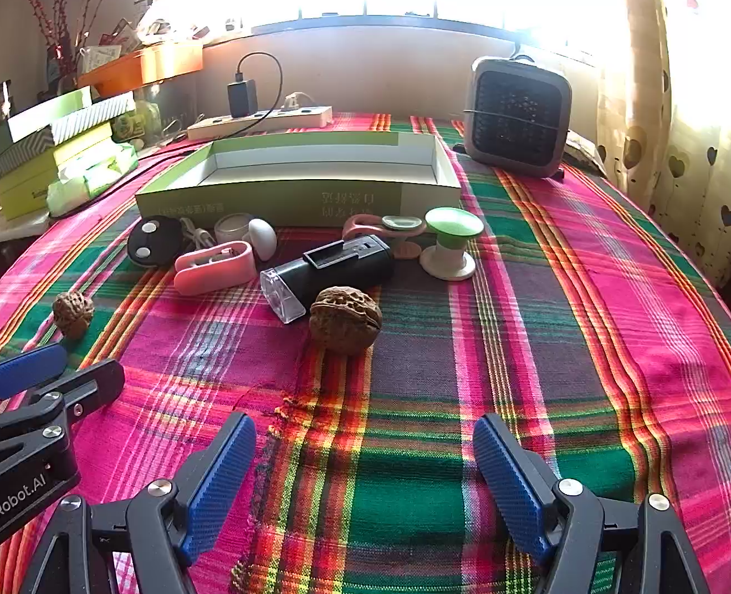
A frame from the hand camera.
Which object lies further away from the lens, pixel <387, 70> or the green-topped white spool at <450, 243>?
pixel <387, 70>
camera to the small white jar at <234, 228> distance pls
roughly 199 millimetres
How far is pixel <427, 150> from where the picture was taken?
roughly 320 millimetres
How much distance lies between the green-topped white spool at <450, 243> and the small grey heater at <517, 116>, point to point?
roughly 236 millimetres
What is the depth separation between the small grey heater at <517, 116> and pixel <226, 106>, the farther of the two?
roughly 346 millimetres
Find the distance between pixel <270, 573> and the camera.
roughly 76 millimetres
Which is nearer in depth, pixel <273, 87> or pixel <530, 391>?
pixel <530, 391>
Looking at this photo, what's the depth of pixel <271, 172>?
roughly 319 millimetres
